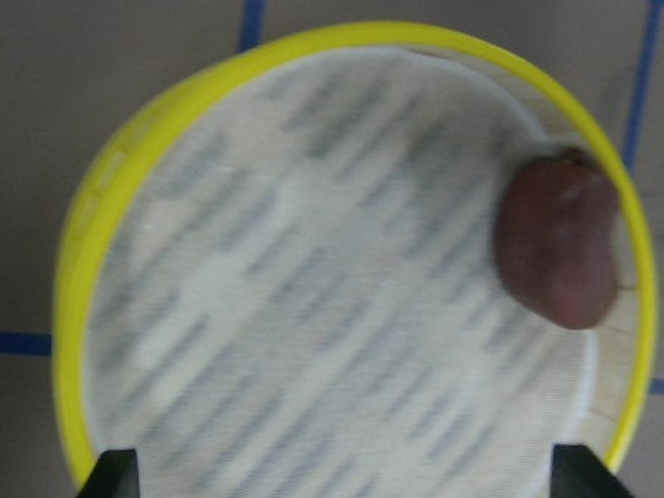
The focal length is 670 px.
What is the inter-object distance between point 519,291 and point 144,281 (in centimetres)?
14.5

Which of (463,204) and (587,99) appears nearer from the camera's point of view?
(463,204)

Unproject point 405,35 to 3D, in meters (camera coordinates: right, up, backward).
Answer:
(0.024, 0.069, -0.217)

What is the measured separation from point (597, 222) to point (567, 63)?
0.554 ft

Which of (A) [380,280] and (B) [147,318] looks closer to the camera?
(B) [147,318]

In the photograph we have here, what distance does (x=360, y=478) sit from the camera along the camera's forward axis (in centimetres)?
27.5

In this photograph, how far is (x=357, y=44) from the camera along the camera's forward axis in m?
0.209

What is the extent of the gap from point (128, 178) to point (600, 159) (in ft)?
0.559

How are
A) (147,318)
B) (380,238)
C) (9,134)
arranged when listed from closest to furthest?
(147,318)
(380,238)
(9,134)

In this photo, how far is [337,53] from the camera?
0.732ft

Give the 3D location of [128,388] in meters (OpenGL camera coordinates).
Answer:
(-0.071, -0.049, -0.234)

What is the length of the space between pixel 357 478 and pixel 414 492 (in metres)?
0.027

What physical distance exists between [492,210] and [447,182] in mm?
24

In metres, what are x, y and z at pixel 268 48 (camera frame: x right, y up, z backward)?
(-0.019, 0.061, -0.202)

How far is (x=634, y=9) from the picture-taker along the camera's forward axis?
15.75 inches

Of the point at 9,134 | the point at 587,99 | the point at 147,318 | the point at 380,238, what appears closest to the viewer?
the point at 147,318

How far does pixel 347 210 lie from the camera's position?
0.840 ft

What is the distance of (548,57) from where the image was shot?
0.382 meters

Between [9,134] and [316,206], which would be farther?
[9,134]

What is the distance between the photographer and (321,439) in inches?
10.49

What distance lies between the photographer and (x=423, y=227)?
0.269 meters

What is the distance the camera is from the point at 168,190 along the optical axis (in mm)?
226
